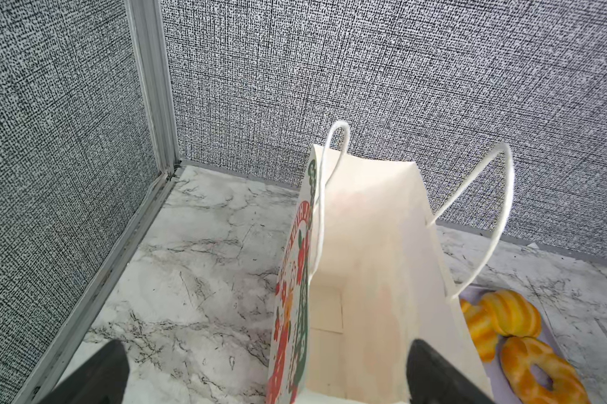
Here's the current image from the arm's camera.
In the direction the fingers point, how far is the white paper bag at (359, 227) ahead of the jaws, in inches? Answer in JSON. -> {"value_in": 9.4}
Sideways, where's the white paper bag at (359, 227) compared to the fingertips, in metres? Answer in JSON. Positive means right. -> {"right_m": 0.123}
